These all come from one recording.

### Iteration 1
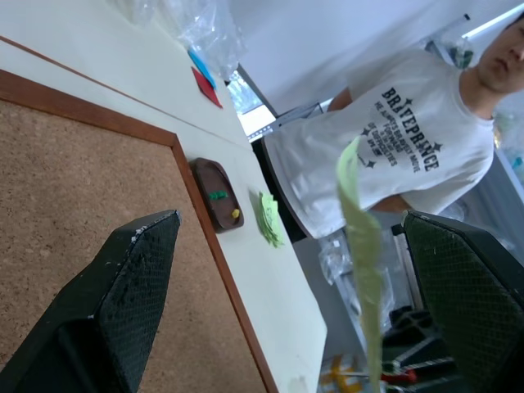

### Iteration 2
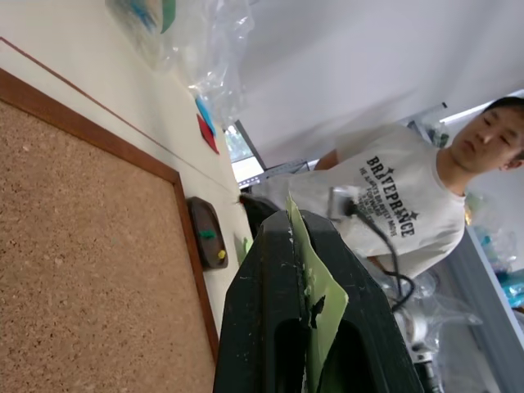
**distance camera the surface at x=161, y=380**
Maybe 20.9 centimetres.

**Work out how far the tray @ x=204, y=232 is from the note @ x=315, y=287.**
Estimated: 32.7 centimetres.

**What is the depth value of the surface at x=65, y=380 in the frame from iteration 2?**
The surface at x=65, y=380 in the frame from iteration 2 sits about 14.2 centimetres away.

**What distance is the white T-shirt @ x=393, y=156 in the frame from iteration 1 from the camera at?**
About 85.9 centimetres from the camera.

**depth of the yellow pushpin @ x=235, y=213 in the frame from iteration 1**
Its depth is about 38.9 centimetres.

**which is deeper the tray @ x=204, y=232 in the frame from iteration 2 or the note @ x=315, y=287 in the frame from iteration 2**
I'd go with the tray.

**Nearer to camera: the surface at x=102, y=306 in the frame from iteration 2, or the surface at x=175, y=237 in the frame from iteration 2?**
The closer one is the surface at x=102, y=306 in the frame from iteration 2.

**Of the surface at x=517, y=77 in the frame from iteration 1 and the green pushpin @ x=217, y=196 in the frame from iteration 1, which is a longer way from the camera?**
The surface at x=517, y=77 in the frame from iteration 1 is the more distant one.

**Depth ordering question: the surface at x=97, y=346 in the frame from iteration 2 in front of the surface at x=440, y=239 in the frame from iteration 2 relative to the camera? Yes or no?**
Yes

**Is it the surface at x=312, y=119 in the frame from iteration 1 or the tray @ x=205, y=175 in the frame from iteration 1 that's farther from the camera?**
The surface at x=312, y=119 in the frame from iteration 1 lies farther out.

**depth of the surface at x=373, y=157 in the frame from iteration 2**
About 93.1 centimetres.

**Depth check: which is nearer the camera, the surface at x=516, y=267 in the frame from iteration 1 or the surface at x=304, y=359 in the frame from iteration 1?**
I'd say the surface at x=516, y=267 in the frame from iteration 1.

